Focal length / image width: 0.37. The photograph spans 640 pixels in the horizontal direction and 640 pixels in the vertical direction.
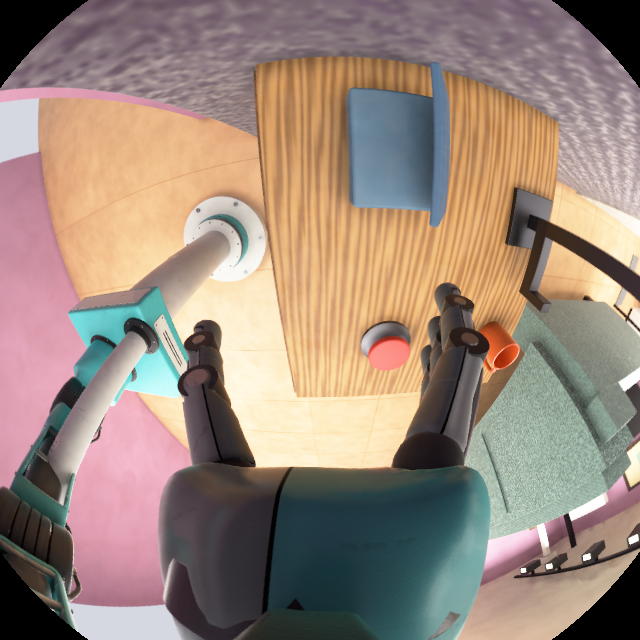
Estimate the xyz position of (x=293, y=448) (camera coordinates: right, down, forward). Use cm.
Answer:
(-31.8, 154.2, 256.3)

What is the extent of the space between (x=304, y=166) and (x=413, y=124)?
176 mm

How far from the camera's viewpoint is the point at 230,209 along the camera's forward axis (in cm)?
103.1

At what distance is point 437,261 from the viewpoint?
400 mm

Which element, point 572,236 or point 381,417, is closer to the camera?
point 572,236

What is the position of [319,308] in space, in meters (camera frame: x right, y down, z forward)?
(-0.001, -0.023, 0.466)

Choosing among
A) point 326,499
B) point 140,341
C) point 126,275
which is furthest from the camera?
point 126,275

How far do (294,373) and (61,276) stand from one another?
227.9 cm

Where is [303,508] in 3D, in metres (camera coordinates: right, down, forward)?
(-0.002, 0.027, 0.026)

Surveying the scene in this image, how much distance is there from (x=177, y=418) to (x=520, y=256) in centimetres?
319.9

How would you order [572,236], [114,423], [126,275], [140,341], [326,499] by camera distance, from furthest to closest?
[114,423]
[126,275]
[140,341]
[572,236]
[326,499]

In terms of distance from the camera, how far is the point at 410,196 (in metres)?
0.289

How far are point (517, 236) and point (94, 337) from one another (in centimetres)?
97.0

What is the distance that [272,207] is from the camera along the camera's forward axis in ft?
1.161

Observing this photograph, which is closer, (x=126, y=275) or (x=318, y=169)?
(x=318, y=169)

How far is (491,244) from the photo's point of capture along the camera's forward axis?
0.369m

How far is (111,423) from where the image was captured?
1.621 meters

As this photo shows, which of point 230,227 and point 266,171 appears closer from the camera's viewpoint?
point 266,171

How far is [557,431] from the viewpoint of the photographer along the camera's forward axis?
2.048 feet

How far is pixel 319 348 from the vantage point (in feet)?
1.730

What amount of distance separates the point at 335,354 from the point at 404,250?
27.4 cm

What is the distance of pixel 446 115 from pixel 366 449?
303.1cm

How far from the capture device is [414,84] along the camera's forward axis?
0.219m
